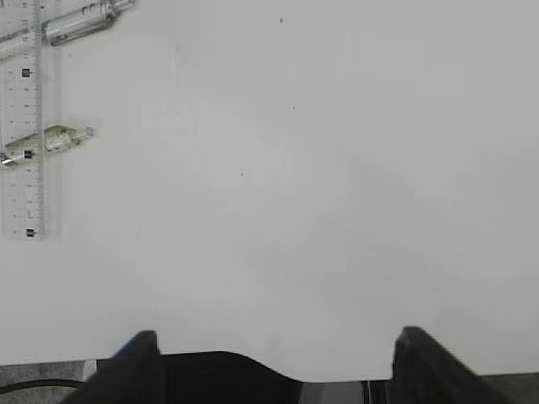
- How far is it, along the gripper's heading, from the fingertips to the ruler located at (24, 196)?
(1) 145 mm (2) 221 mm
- 2
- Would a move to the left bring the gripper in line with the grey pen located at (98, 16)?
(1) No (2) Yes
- 2
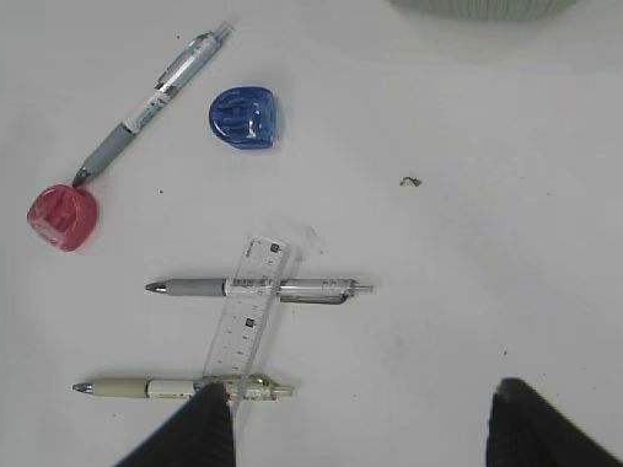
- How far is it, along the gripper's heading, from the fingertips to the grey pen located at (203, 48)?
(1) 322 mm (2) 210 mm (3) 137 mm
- 1
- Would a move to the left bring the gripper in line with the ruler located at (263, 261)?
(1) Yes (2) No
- 1
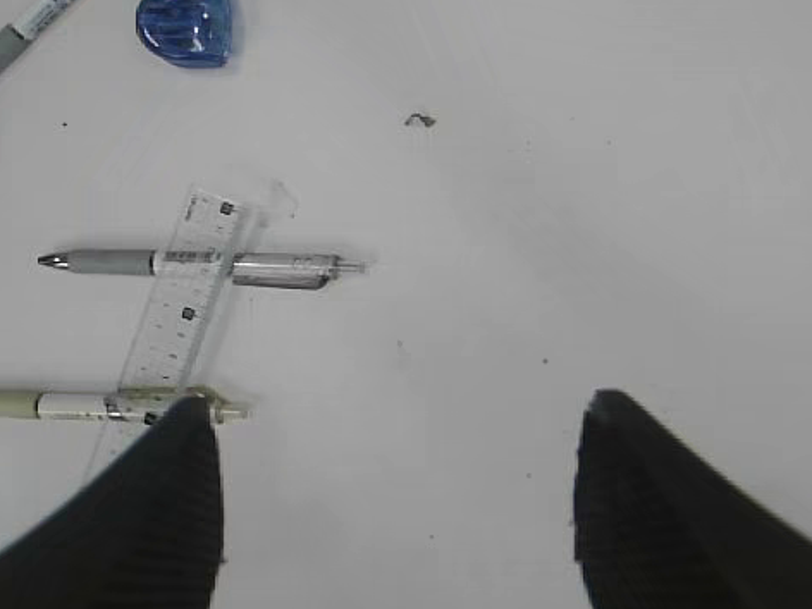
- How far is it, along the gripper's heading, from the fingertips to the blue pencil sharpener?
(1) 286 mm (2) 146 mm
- 1
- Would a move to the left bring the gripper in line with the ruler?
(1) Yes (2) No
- 1
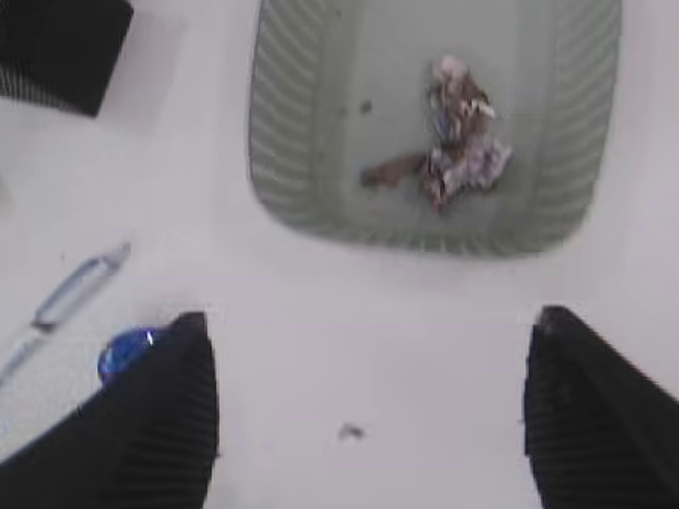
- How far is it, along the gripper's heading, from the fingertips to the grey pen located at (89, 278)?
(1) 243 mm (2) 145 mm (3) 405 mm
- 1
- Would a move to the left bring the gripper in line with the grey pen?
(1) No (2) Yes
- 2
